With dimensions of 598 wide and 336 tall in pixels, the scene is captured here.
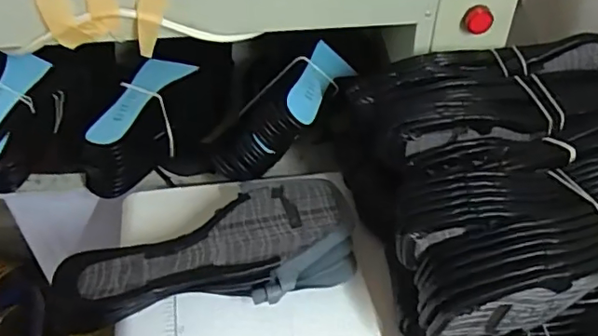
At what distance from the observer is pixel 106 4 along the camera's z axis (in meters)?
0.537

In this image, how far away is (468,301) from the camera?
0.414m

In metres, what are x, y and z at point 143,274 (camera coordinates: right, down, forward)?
(-0.142, 0.097, 0.517)

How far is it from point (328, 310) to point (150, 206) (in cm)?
23.7

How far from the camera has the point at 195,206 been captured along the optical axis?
0.648 metres

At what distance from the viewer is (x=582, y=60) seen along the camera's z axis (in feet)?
1.899

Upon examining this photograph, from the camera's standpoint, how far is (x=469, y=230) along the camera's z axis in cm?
43.7

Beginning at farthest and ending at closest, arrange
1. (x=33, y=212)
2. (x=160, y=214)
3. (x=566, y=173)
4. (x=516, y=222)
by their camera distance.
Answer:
1. (x=33, y=212)
2. (x=160, y=214)
3. (x=566, y=173)
4. (x=516, y=222)

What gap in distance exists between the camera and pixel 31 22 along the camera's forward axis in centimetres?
54.1

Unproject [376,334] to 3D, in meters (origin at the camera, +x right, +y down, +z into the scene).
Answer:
(0.073, 0.157, 0.533)

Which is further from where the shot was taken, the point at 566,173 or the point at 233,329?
the point at 233,329

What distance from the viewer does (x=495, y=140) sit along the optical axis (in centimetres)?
50.4

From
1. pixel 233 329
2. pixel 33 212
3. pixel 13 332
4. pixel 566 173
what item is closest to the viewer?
pixel 566 173

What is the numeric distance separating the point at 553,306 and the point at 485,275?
0.236ft

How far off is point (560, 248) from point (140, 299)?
35.1 cm

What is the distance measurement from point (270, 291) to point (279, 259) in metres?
0.031

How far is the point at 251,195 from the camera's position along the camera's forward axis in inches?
22.89

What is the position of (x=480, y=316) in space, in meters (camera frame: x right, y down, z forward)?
(0.137, 0.113, 0.428)

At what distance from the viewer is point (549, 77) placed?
1.892 ft

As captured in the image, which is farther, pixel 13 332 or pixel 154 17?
pixel 13 332

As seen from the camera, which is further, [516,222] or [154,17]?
[154,17]

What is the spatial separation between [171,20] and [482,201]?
0.338m

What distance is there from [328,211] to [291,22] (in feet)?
0.641
